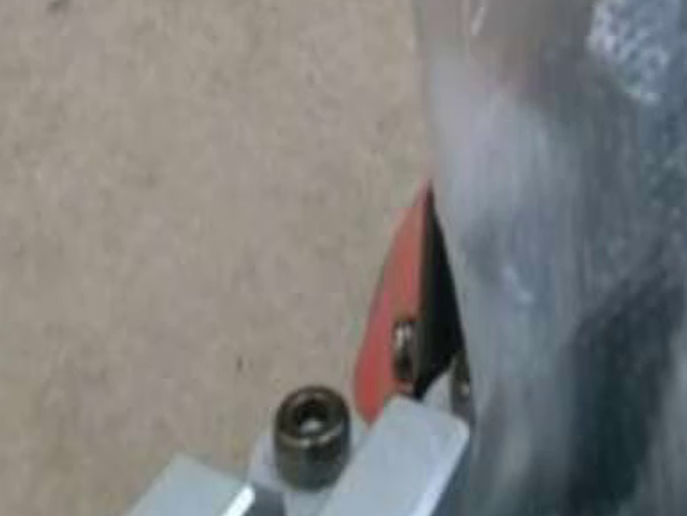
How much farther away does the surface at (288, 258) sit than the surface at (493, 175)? Around 353 mm
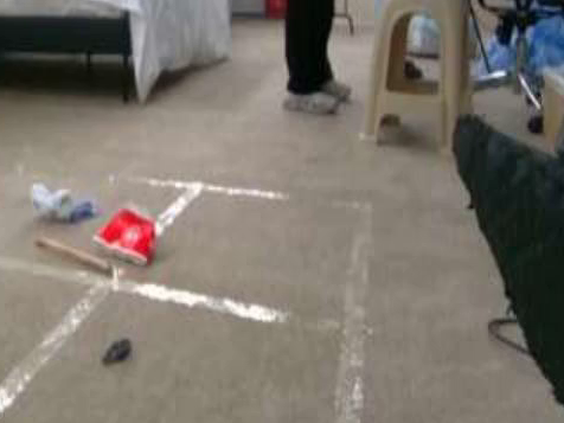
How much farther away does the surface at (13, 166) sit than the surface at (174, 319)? Around 773 mm
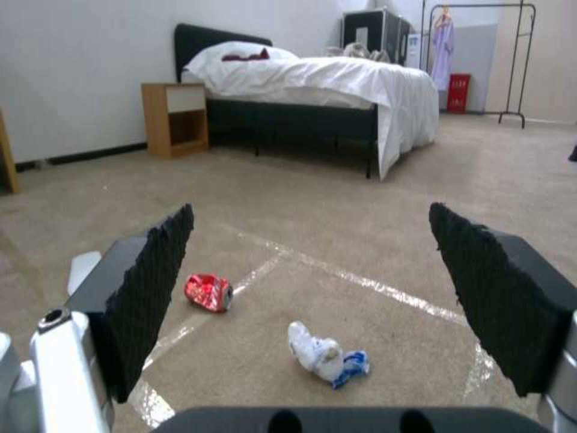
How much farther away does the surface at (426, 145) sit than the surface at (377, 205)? Around 1337 mm
